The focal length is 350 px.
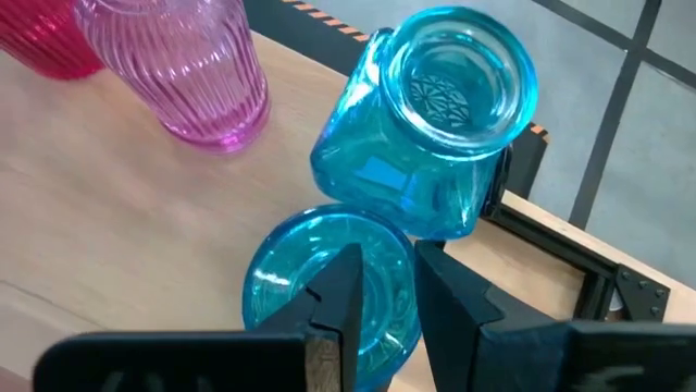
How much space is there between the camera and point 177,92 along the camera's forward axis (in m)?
0.147

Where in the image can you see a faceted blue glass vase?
(378, 285)

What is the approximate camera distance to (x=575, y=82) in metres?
1.474

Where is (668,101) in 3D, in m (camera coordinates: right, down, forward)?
(1.362, -0.407, 1.516)

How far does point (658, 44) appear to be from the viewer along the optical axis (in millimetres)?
1573

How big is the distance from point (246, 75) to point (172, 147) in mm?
76

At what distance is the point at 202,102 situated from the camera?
16.0 cm

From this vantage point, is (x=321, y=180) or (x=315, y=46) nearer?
(x=321, y=180)

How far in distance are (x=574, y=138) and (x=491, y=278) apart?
1323mm

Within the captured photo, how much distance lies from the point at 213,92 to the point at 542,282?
37.2 cm

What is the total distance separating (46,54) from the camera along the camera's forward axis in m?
0.188

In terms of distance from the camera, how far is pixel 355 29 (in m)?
1.364

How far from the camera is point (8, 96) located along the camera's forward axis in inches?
7.99

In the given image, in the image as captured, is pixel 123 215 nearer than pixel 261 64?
Yes

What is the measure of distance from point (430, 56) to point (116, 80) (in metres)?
0.201

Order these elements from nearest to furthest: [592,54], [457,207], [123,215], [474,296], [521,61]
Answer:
[474,296]
[521,61]
[457,207]
[123,215]
[592,54]

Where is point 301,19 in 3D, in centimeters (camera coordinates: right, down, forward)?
(-20.0, -66.5, 132.2)

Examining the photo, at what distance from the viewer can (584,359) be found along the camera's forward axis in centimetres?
3.7
